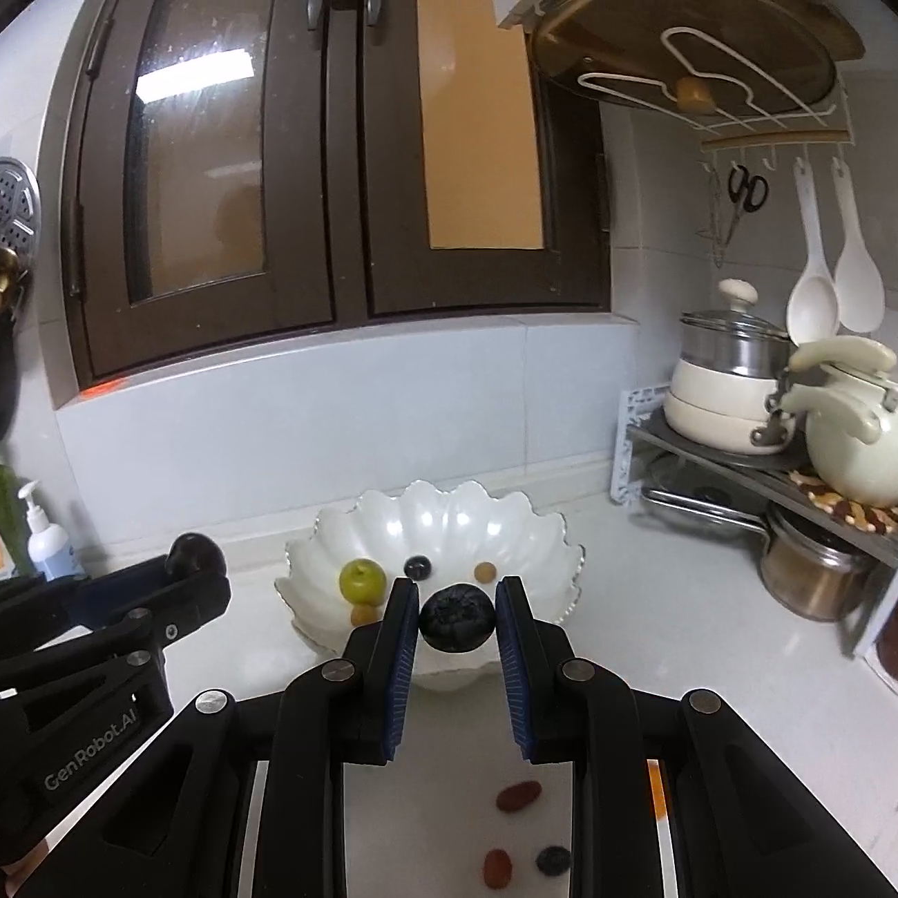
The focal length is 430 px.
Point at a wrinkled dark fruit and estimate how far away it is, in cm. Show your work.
Pixel: (456, 617)
Endpoints: (423, 636), (491, 602)
Apparent size = √((491 - 423)² + (636 - 602)²) = 76 px
Actual size ≈ 2.1 cm
Depth = focal length · actual size / apparent size = 430 · 2.1 / 76 = 11.9 cm
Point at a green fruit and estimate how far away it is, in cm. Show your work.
Pixel: (362, 580)
Endpoints: (361, 605), (363, 558)
Apparent size = √((363 - 361)² + (605 - 558)²) = 47 px
Actual size ≈ 4.5 cm
Depth = focal length · actual size / apparent size = 430 · 4.5 / 47 = 41.2 cm
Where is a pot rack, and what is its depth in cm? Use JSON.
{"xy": [767, 477], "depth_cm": 35.9}
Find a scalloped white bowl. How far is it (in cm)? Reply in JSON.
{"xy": [505, 524], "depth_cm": 47.5}
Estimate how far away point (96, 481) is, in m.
0.38
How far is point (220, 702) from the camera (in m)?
0.06
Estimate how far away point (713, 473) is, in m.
0.58
